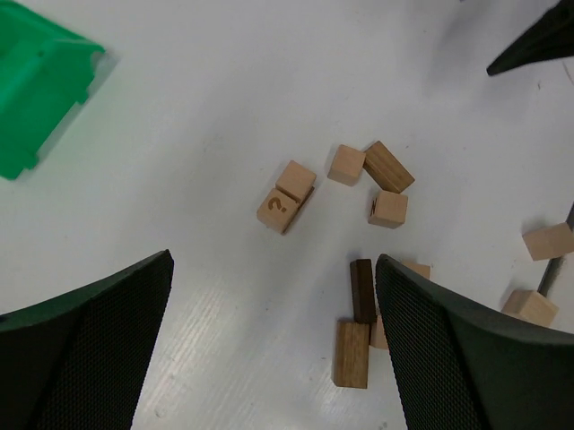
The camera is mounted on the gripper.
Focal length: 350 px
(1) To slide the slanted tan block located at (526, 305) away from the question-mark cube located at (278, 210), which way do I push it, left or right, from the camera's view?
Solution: Right.
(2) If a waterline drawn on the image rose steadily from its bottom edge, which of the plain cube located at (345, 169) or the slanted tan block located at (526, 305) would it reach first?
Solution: The slanted tan block.
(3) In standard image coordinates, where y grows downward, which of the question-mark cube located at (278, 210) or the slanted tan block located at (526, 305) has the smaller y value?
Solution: The question-mark cube.
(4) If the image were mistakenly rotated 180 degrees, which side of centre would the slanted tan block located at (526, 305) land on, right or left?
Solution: Left.
